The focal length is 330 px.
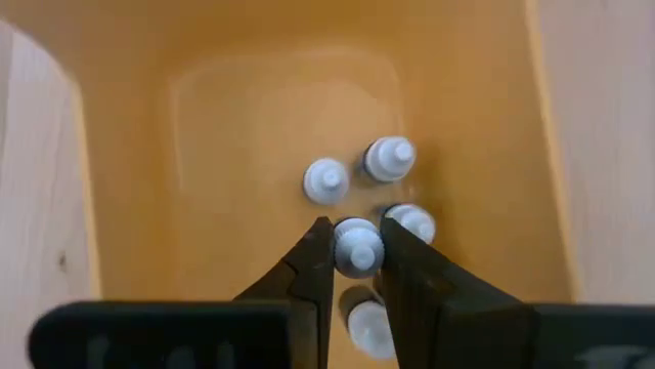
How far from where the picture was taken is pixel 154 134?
0.140 metres

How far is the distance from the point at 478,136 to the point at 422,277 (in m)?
0.066

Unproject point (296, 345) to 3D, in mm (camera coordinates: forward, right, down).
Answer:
(36, -4, 18)

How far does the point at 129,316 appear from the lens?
0.034 metres

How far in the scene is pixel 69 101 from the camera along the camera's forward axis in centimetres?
15.7

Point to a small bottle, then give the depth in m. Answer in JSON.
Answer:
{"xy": [357, 246], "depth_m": 0.091}

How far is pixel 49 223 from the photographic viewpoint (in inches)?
5.91

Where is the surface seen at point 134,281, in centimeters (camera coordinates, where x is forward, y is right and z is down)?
(11.3, -6.7, 3.3)

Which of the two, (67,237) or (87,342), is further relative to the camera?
(67,237)

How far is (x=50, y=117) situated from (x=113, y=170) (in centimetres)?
7.9

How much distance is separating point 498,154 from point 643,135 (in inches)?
5.12

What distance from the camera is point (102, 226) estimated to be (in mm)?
100

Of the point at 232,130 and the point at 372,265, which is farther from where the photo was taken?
the point at 232,130

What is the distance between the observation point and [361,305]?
13.6cm

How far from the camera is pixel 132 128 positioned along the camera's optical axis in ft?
0.412

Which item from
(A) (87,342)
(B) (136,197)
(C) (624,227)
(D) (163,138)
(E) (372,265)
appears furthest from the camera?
(C) (624,227)

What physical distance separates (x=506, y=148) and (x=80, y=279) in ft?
0.604

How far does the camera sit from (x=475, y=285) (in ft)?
0.212
